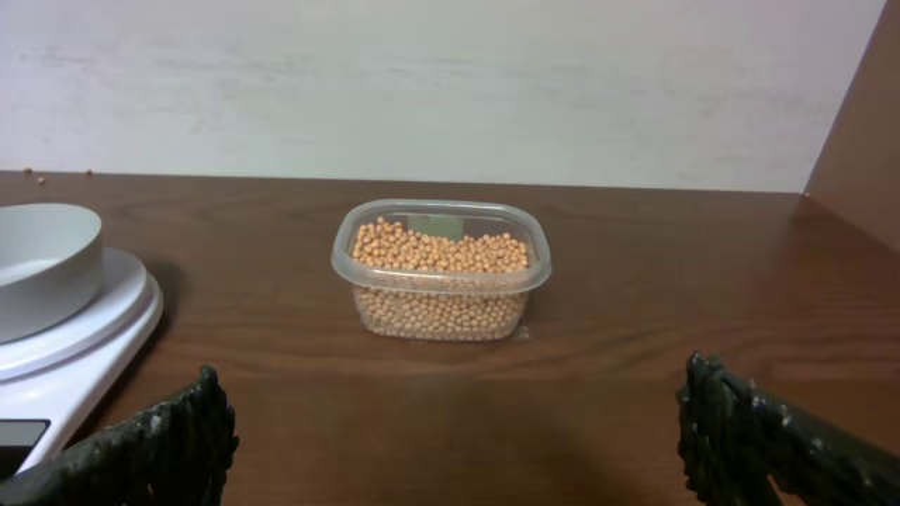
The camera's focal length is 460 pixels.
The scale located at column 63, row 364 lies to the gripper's left.
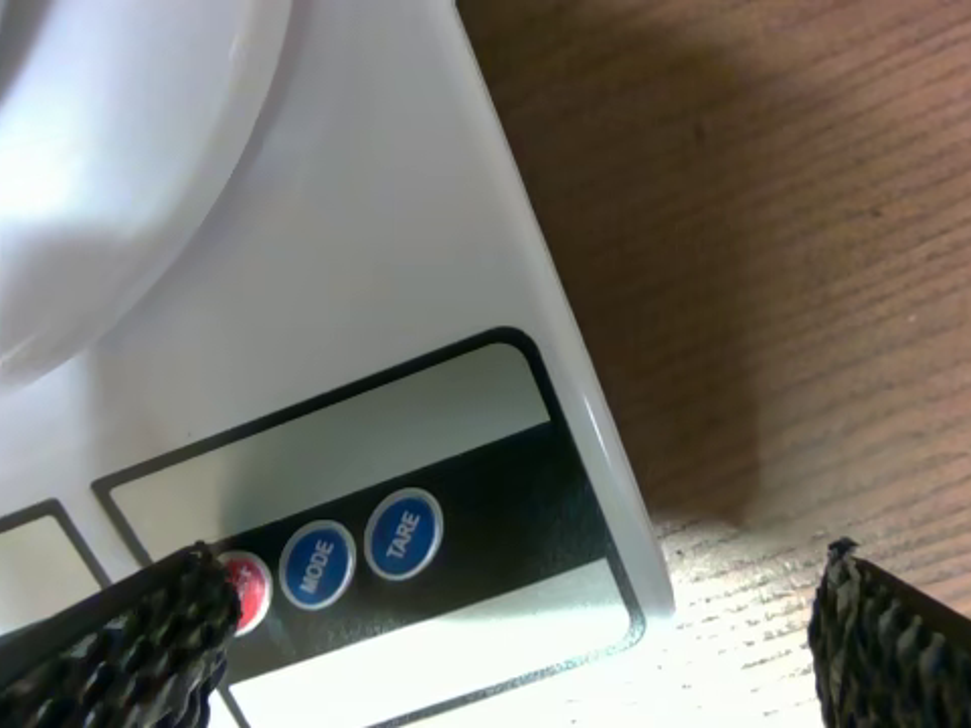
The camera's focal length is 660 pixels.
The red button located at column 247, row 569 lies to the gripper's left.
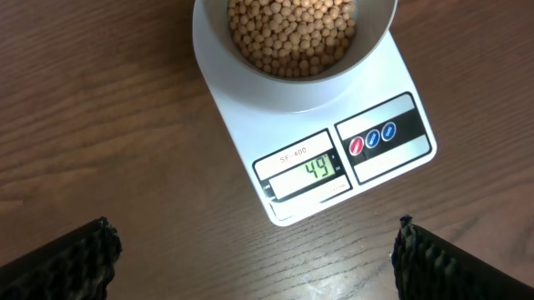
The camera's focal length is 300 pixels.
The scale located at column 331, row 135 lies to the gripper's right.
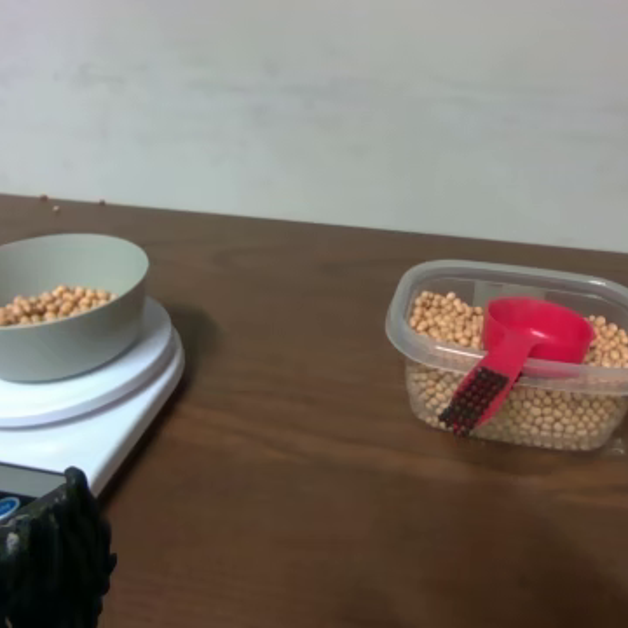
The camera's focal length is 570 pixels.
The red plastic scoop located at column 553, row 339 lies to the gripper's right.
